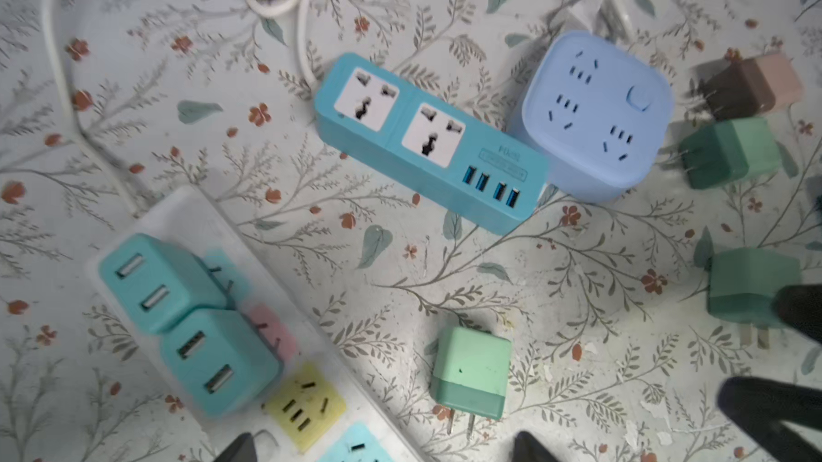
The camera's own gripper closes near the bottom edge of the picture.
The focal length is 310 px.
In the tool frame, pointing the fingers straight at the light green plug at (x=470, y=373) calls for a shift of 5.4 cm right and 4.5 cm down.
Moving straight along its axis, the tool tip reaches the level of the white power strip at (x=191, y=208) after 12.3 cm.
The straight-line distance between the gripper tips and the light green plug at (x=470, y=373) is 10.6 cm.
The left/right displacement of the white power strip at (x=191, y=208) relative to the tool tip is 11.4 cm left.
